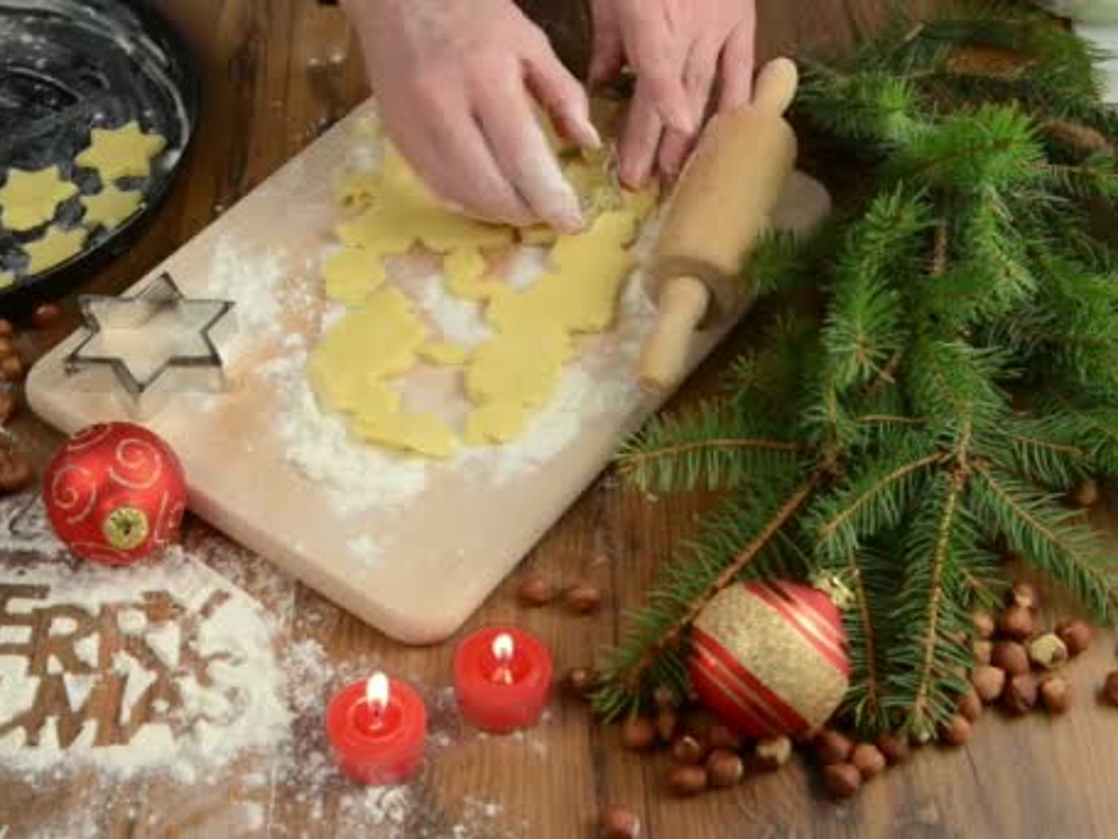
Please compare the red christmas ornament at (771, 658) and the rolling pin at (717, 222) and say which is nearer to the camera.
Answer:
The red christmas ornament.
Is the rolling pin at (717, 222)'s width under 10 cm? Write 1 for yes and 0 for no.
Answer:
1
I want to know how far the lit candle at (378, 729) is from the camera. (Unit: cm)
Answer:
Depth: 90.6 cm.
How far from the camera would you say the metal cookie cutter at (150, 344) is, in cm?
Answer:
That's 104.1 cm.
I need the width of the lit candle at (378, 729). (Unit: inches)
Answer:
1.6 in wide.
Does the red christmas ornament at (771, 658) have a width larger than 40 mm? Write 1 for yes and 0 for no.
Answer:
1
